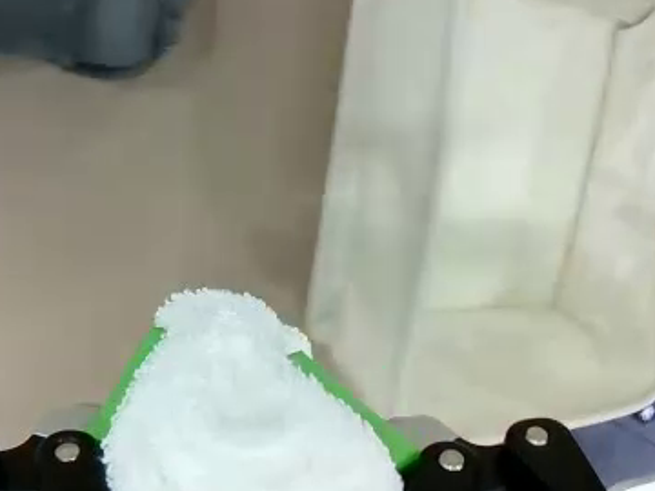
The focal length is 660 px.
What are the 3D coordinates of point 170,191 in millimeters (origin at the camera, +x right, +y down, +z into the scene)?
(-93, -32, 384)

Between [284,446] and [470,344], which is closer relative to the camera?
[284,446]

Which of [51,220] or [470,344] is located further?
[470,344]

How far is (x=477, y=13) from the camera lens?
0.396 metres

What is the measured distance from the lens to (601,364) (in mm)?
436

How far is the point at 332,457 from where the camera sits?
0.330ft

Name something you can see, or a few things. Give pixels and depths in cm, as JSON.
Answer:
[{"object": "white towel", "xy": [244, 486], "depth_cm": 9.4}]

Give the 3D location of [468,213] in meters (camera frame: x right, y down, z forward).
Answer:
(0.098, -0.021, 0.450)

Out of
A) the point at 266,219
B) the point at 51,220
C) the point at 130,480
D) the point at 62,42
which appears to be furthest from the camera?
the point at 266,219

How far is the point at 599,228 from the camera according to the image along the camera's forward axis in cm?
45.9

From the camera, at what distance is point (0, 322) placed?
383 millimetres

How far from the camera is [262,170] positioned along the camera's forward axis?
15.56 inches

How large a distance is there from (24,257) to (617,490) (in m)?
0.661

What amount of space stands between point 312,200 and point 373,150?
74mm

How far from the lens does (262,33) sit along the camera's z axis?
1.194 feet

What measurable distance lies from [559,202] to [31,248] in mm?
365

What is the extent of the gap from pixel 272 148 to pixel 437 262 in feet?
0.478

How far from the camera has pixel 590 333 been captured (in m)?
0.459
